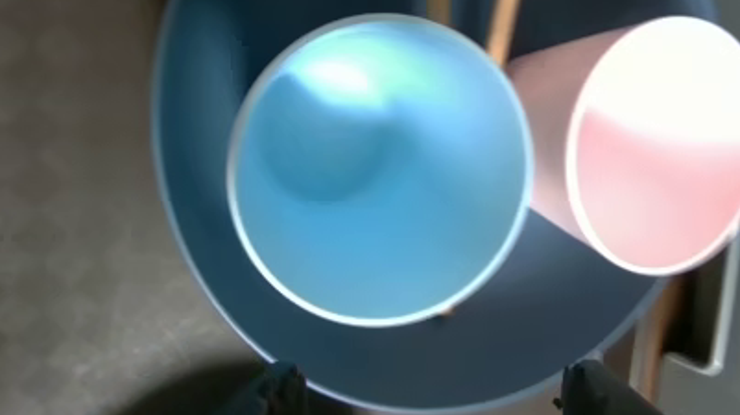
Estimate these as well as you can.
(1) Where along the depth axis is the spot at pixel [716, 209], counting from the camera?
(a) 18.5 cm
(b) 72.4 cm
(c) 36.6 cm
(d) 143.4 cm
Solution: a
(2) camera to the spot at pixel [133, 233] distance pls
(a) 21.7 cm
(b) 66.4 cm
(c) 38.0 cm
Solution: a
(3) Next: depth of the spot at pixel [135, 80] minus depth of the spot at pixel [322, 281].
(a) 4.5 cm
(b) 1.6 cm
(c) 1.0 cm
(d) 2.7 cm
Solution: a
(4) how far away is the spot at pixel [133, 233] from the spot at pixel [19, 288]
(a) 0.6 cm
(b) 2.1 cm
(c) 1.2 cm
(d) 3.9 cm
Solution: d
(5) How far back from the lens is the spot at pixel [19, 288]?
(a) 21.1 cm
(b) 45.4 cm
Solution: a
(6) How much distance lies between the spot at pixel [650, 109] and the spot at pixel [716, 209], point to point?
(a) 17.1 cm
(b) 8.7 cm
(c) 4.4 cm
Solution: c
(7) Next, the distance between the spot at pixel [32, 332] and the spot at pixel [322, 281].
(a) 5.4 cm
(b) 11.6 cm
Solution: b
